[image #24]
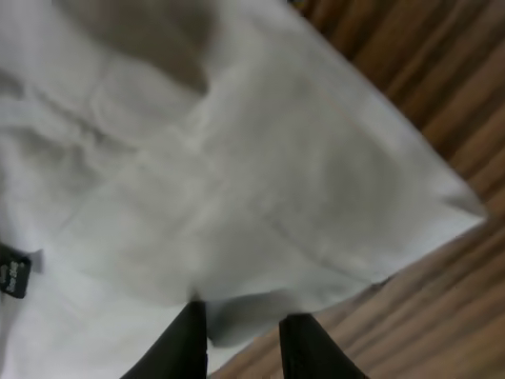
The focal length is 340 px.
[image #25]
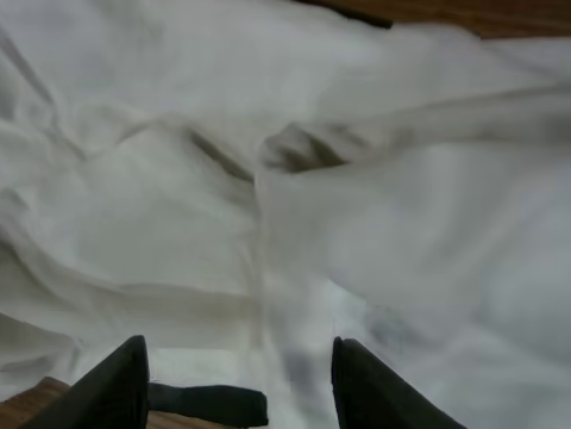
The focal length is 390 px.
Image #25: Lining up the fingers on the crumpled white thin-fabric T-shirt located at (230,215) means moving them 0.3 in to the left and 0.2 in up.
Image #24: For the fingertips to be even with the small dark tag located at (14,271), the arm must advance 0.4 in.
